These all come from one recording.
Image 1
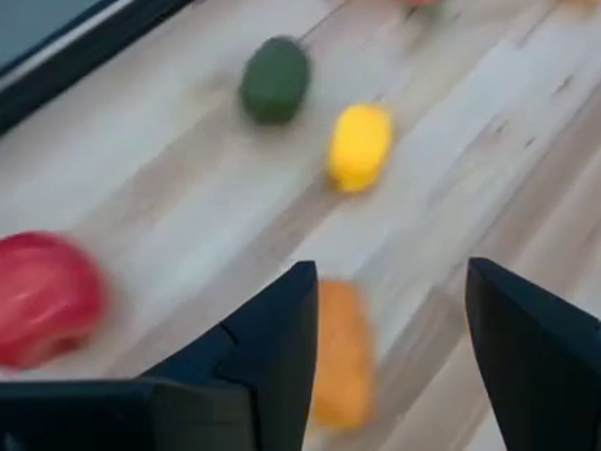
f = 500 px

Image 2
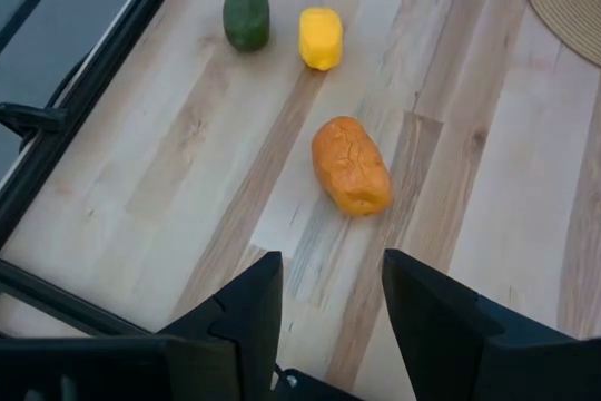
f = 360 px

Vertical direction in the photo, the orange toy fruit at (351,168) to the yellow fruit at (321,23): up.
